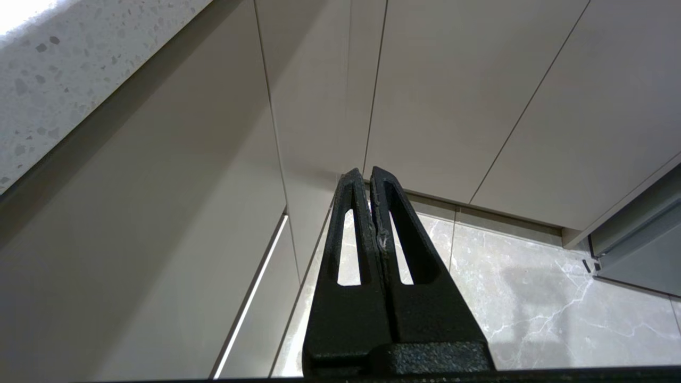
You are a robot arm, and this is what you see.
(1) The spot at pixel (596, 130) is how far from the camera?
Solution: That's 69.1 centimeters.
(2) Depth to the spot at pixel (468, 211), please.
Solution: The camera is 107.9 centimeters from the spot at pixel (468, 211).
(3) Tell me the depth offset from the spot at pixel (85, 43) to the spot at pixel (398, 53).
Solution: It's 54.8 centimeters deeper.
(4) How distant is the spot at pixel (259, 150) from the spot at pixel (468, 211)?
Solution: Looks like 85.7 centimeters.
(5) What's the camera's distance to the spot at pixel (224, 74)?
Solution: I'd estimate 27.9 centimeters.
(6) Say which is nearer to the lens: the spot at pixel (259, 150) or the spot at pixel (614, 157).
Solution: Going with the spot at pixel (259, 150).
